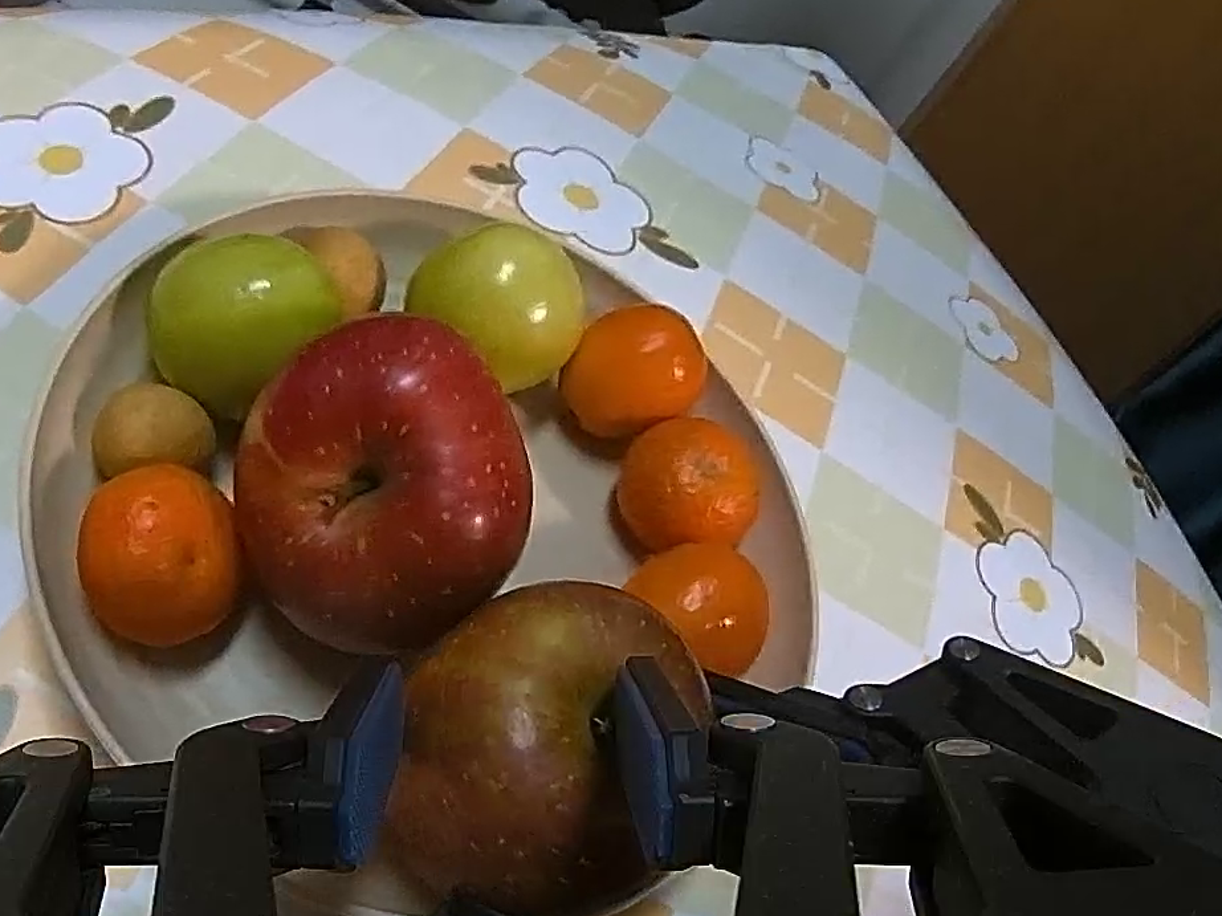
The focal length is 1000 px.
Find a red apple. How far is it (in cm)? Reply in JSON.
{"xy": [379, 458], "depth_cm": 18.4}
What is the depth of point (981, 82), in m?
0.69
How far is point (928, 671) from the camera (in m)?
0.20
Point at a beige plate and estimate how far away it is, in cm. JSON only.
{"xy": [143, 703], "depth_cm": 18.8}
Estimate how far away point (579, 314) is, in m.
0.26
